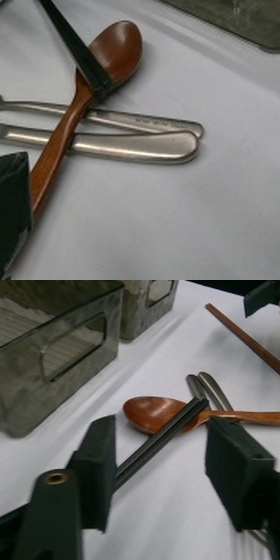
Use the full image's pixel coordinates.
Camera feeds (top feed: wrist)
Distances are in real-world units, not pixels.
The distance of the spot at pixel (198, 34) from the spot at pixel (277, 247) is about 16cm.
The scene depth at the spot at pixel (119, 252) is 15cm.
Depth-wise, the spot at pixel (277, 3) exceeds the spot at pixel (277, 247) by 6cm.
